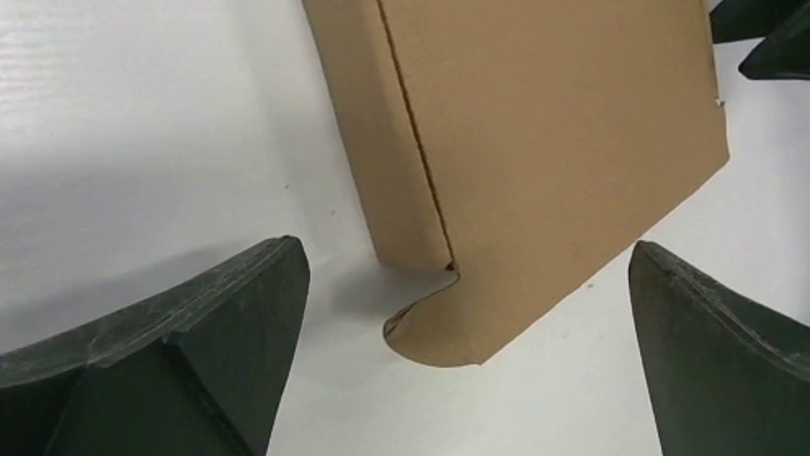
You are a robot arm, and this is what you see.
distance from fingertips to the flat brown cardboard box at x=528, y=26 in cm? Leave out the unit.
9.8
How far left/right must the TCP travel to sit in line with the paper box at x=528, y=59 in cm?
1.8 to the right
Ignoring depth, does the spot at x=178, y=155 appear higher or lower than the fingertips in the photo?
higher
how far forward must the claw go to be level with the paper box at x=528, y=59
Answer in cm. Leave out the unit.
8.7
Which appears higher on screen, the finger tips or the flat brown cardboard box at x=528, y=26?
the flat brown cardboard box at x=528, y=26
